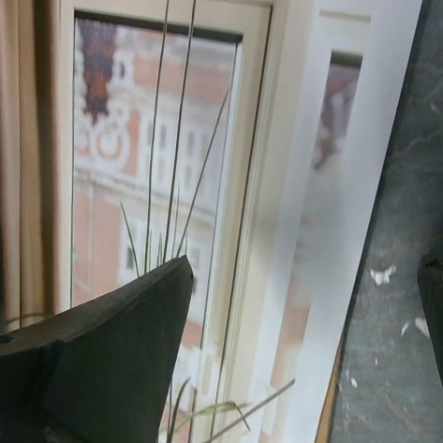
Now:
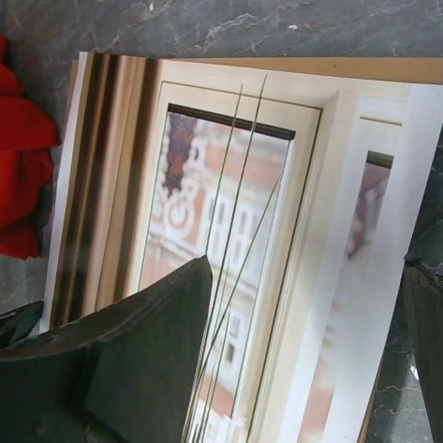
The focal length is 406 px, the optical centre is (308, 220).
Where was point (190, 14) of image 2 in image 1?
out of view
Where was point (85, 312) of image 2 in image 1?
[9, 271]
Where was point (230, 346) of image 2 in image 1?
hidden
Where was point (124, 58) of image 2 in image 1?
out of view
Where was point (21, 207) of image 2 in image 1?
out of view
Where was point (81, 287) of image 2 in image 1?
out of view
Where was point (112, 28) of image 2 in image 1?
out of view
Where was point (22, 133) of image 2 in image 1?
out of view
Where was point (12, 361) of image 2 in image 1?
on the gripper
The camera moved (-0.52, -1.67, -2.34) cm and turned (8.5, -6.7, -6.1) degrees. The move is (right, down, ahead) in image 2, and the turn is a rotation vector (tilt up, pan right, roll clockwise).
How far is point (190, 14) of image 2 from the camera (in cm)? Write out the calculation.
Match in image 1: out of view, so can't triangulate
Depth: about 24.9 cm
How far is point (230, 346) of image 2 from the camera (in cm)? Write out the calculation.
Match in image 1: hidden, so can't triangulate
Depth: about 22.2 cm
